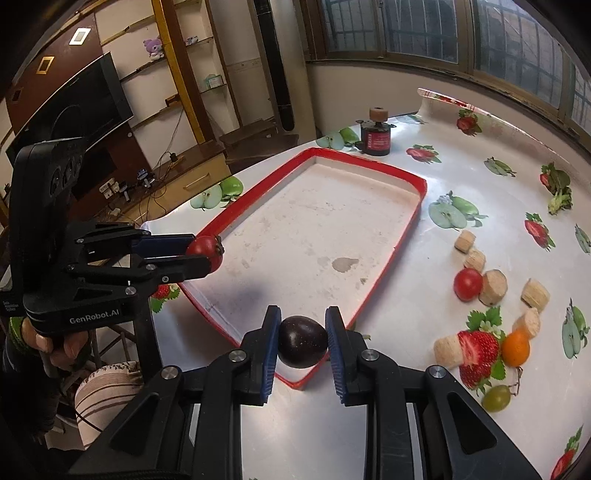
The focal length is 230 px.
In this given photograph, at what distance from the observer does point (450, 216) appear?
10.35 inches

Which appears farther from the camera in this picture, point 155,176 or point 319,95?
point 319,95

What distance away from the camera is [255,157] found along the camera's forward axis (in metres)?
1.081

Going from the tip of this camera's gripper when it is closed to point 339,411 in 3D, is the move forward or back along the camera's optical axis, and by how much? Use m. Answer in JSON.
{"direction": "forward", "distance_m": 0.023}

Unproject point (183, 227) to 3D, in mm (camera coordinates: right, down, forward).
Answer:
(-183, -41, 321)

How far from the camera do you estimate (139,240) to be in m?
0.154

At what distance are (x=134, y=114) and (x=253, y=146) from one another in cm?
124.9

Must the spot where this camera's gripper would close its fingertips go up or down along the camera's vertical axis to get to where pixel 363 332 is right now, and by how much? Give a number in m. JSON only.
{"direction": "down", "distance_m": 0.034}

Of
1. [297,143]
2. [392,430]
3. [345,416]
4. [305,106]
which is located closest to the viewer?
[392,430]

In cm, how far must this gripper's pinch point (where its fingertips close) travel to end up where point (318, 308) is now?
8.8

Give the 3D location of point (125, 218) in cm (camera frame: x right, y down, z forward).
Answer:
(-135.7, -27.7, 136.1)

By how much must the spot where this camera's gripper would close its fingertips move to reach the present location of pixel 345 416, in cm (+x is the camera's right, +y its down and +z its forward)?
(3.5, 9.6, 1.9)

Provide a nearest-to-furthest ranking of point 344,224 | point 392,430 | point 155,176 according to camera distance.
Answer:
point 392,430 < point 344,224 < point 155,176

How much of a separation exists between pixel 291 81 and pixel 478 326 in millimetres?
2029

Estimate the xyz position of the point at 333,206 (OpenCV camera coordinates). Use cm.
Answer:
(4.4, -6.4, 30.0)

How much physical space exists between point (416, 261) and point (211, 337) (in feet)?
0.764

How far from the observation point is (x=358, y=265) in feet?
0.780

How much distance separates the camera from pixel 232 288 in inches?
9.54

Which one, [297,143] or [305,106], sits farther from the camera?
[305,106]

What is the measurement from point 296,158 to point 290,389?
32.7 cm

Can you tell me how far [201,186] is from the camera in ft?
5.441

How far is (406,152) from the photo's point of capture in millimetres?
383

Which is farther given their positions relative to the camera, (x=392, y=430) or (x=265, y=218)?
(x=265, y=218)

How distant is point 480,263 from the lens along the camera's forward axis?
18.9cm

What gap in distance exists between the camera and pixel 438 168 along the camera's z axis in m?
0.337

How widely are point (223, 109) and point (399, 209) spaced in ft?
6.786

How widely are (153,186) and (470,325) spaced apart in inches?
76.24
